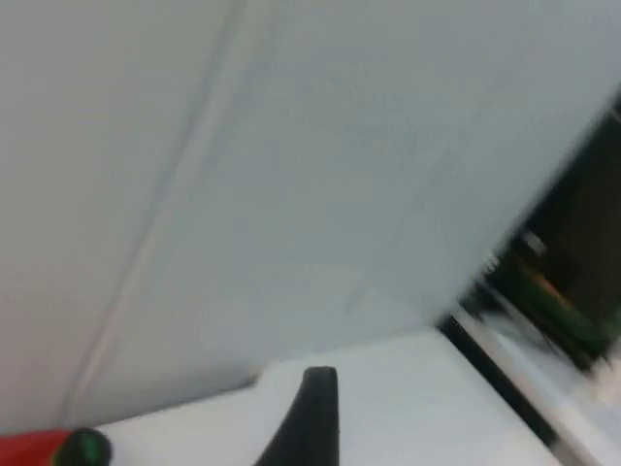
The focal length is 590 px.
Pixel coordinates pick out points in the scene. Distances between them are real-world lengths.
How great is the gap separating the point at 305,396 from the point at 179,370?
629 millimetres

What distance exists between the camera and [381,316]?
3.195 feet

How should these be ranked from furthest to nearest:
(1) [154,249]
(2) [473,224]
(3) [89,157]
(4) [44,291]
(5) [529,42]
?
1. (2) [473,224]
2. (5) [529,42]
3. (1) [154,249]
4. (4) [44,291]
5. (3) [89,157]

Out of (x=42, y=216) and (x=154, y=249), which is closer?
(x=42, y=216)

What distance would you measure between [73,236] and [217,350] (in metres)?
0.295

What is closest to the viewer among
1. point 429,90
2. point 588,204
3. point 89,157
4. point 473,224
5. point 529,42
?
point 89,157

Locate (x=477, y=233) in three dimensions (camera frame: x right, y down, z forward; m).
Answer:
(0.268, -0.017, 0.978)

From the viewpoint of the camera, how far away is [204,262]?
58.7cm

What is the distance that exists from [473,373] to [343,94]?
2.519ft

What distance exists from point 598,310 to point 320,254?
2.490 feet

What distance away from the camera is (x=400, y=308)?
100.4cm

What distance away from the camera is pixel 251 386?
802 mm

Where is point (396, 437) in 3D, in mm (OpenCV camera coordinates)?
(120, 282, 873)

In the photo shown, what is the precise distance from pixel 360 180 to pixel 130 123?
0.964ft

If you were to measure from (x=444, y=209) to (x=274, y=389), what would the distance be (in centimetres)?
34.5

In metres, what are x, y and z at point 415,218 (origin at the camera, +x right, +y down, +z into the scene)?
(0.138, -0.034, 0.808)

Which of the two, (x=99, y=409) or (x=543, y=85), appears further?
(x=543, y=85)

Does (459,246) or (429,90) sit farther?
(459,246)

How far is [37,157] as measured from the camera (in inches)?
15.80

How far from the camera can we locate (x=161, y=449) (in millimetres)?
644

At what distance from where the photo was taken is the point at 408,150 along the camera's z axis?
67.9 centimetres

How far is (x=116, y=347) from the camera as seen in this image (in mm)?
596

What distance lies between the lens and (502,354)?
1.173 m
